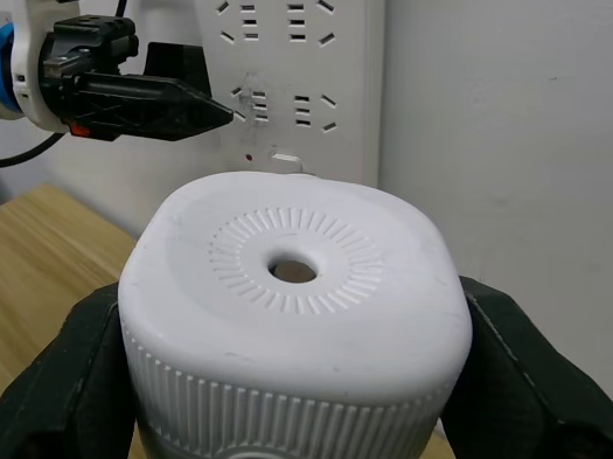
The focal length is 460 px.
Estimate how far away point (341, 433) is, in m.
0.062
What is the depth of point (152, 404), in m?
0.071
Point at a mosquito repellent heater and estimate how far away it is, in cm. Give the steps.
Position in the image: (297, 311)
Opposite edges: (124, 345), (471, 345)
Size in pixels = 471 - 124 = 347 px
True size ≈ 5.3 cm
Depth = focal length · true size / size in pixels = 460 · 5.3 / 347 = 7.0 cm
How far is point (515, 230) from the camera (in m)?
0.212
